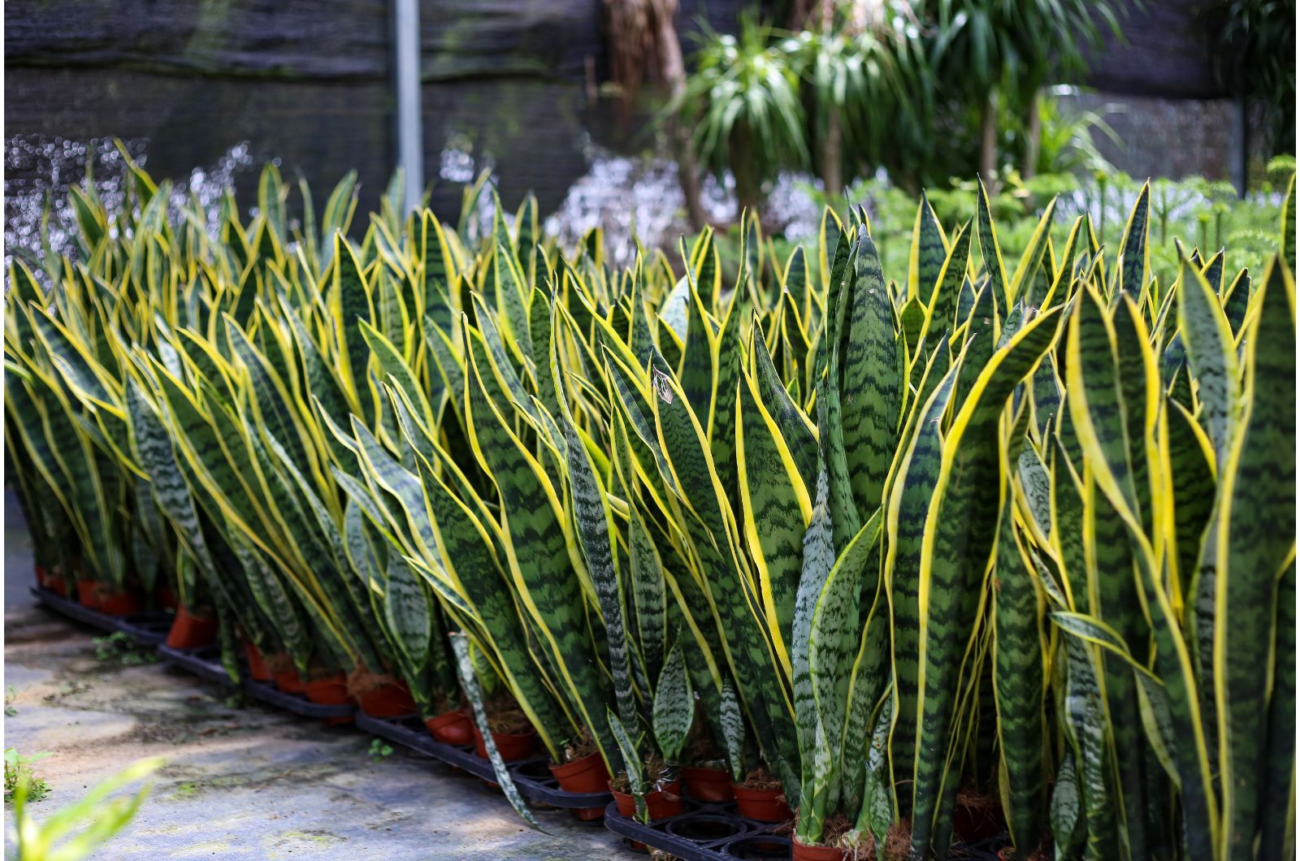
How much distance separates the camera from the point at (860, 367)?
About 8.1 feet
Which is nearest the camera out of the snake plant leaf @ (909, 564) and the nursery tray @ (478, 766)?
The snake plant leaf
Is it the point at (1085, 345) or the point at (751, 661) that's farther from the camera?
The point at (751, 661)
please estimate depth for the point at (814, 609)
About 7.9 feet
